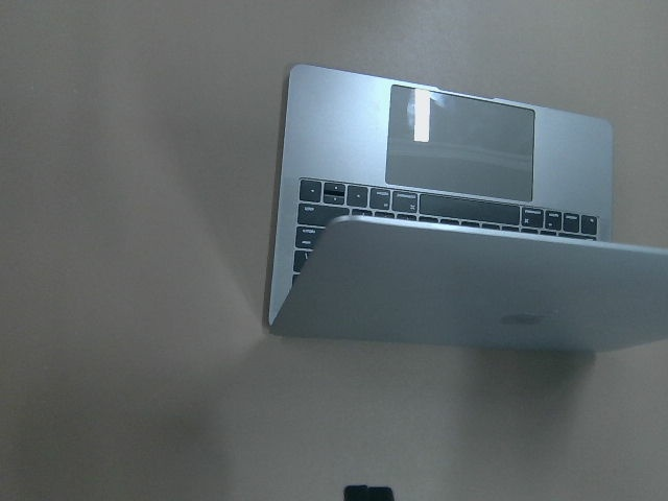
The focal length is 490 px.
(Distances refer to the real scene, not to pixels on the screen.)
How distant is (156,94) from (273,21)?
112 millimetres

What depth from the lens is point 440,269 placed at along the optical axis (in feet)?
0.740

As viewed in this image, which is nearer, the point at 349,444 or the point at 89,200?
the point at 89,200

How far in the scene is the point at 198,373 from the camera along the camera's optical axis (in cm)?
35.9

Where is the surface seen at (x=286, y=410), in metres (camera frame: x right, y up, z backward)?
(-0.037, -0.120, -0.371)

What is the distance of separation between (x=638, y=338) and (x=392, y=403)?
0.645 ft

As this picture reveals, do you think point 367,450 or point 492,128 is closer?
point 367,450

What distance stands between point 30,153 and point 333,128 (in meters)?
0.221

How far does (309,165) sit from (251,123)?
5.6cm

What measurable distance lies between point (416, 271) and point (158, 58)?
0.272 m

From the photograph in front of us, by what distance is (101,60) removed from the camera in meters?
0.359

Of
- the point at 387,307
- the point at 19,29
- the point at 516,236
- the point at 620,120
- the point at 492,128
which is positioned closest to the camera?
the point at 516,236

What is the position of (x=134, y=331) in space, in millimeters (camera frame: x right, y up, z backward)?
(-145, -56, -350)

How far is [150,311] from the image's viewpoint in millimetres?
354

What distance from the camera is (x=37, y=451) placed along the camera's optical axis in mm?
330

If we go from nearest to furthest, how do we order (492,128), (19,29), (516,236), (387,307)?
1. (516,236)
2. (387,307)
3. (19,29)
4. (492,128)

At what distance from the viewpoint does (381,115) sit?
0.399 m

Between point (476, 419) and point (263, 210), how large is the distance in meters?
0.247

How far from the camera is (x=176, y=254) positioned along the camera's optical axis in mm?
361

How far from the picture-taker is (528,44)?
1.470 ft

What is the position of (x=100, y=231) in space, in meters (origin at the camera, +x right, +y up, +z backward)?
(-0.169, 0.016, -0.350)

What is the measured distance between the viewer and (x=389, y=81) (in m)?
0.403

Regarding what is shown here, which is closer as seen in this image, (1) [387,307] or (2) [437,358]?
(1) [387,307]
